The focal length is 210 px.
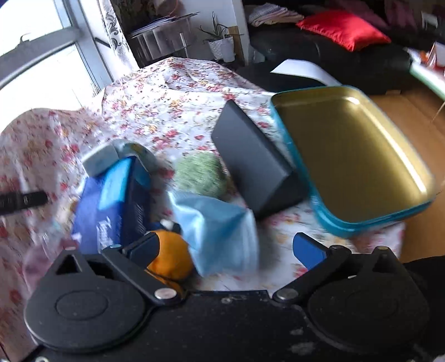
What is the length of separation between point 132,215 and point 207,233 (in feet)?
0.323

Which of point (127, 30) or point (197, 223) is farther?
point (127, 30)

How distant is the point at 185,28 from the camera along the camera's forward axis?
709mm

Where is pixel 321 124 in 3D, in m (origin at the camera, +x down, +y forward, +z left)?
(-0.103, 0.327, -0.165)

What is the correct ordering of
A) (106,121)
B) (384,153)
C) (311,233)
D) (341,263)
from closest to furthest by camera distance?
(341,263), (311,233), (384,153), (106,121)

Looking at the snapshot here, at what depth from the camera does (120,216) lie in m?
0.192

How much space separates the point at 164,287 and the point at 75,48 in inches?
59.09

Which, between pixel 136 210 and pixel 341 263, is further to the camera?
pixel 136 210

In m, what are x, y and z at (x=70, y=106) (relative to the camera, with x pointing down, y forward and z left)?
(-0.561, 1.097, 1.130)

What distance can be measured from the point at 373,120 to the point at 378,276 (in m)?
0.356

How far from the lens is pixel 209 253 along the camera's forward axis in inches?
6.42

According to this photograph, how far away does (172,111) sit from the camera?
41.4cm

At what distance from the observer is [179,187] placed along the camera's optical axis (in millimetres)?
222

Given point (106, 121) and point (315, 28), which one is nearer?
point (106, 121)

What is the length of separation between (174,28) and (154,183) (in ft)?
2.501

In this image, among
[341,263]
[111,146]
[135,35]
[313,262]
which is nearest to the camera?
[341,263]

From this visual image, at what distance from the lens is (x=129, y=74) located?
58.1cm

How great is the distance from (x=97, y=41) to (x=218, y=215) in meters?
1.373

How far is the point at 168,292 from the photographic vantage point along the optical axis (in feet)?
0.198

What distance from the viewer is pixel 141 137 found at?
0.377 meters

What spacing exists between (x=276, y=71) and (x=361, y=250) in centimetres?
68.4

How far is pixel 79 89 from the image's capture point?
1.042 m

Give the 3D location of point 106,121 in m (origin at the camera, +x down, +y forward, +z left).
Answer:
(-0.170, 0.476, 0.325)
